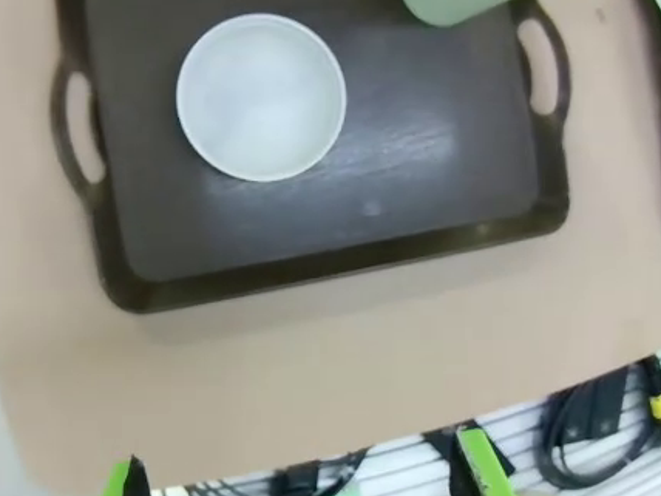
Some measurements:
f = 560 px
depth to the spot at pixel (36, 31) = 361 mm.
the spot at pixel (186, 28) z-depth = 400 mm.
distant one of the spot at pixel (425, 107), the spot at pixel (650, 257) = The spot at pixel (650, 257).
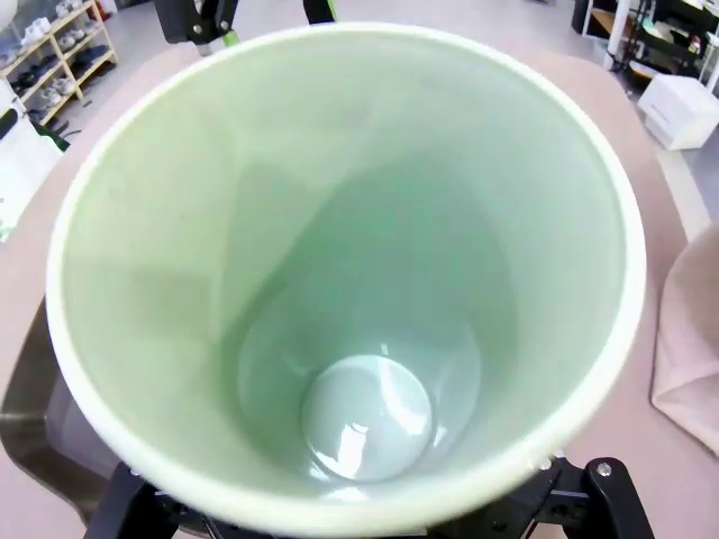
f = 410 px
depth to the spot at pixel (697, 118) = 1326 mm.
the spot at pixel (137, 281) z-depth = 89 mm.
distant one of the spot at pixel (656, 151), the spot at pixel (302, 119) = The spot at pixel (656, 151).
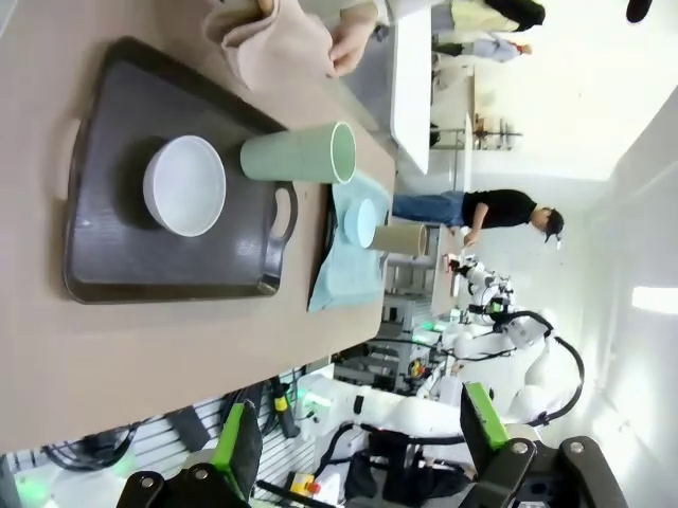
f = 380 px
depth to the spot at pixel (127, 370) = 447 mm.
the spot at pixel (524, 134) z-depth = 3195 mm.
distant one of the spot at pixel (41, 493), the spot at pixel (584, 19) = The spot at pixel (584, 19).
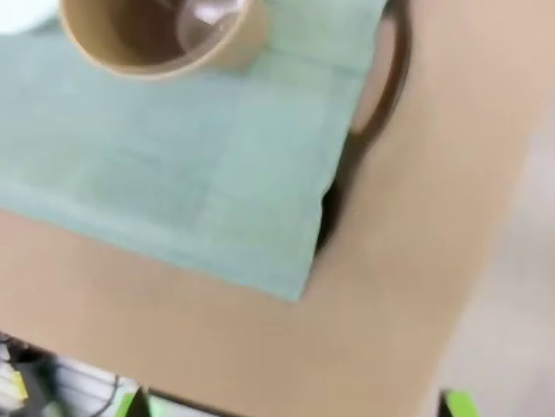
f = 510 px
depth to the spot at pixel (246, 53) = 298 mm.
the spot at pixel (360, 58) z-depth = 342 mm.
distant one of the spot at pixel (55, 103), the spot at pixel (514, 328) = The spot at pixel (514, 328).
